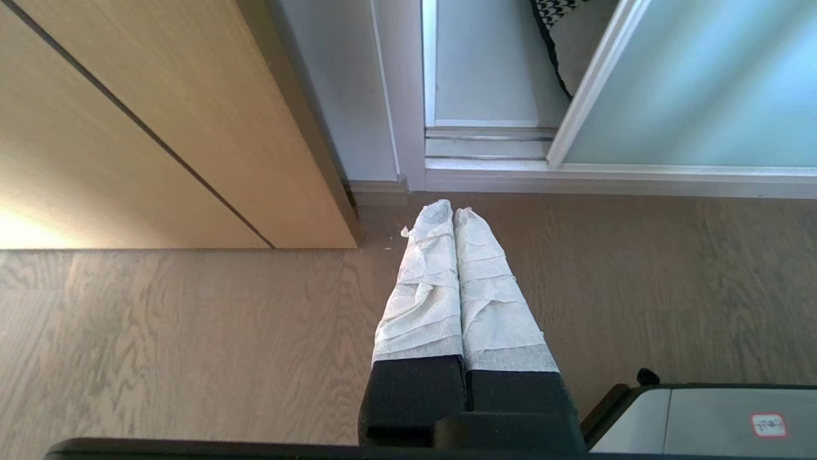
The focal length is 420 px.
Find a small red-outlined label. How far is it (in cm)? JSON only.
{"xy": [767, 422], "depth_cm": 42.9}
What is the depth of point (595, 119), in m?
0.628
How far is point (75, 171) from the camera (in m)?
0.510
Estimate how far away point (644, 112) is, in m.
0.606
